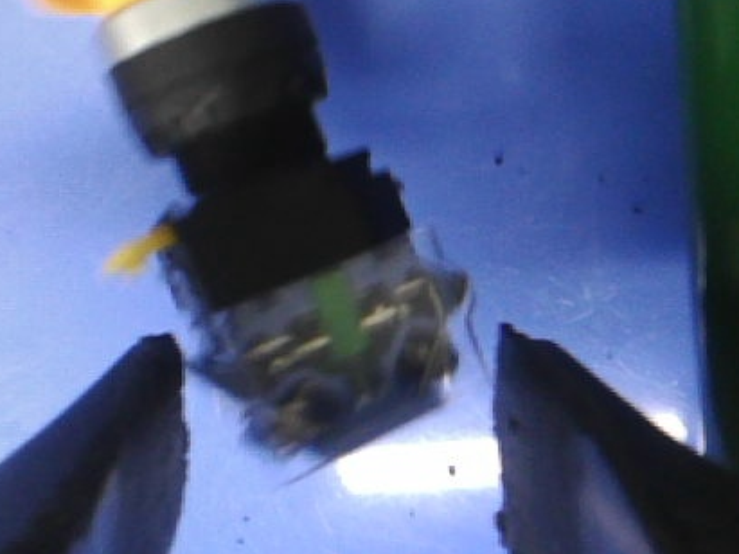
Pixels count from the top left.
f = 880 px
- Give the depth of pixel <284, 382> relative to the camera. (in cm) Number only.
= 11.7
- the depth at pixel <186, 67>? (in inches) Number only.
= 4.3
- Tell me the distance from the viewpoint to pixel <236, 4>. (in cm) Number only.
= 11.0
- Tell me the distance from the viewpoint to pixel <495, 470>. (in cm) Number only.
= 18.6
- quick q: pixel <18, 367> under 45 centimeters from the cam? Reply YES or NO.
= YES
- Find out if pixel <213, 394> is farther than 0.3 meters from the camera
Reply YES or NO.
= NO
